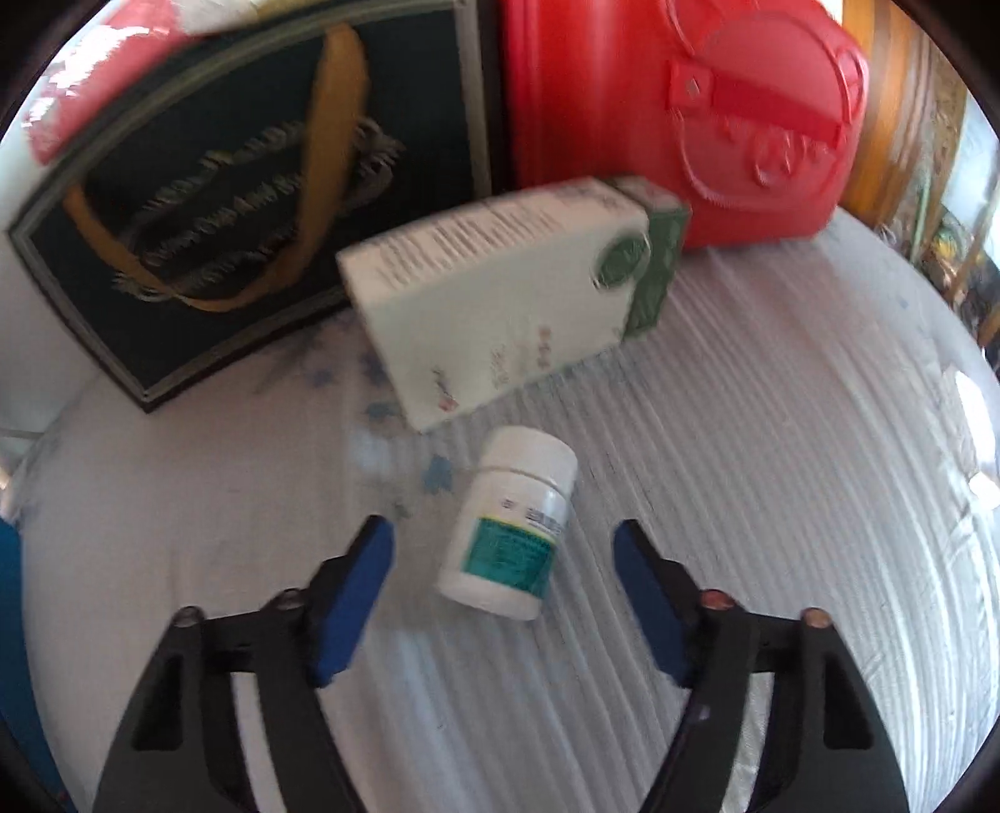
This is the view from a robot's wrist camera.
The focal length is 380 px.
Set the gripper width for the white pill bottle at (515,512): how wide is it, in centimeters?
Around 3.2 centimeters, I'd say.

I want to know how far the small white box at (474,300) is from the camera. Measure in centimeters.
I'd say 12.0 centimeters.

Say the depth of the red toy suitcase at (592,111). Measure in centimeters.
Around 12.4 centimeters.

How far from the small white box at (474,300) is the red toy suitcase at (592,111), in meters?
Somewhere around 0.109 meters.

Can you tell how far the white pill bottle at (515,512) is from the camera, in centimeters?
Its depth is about 11.3 centimeters.

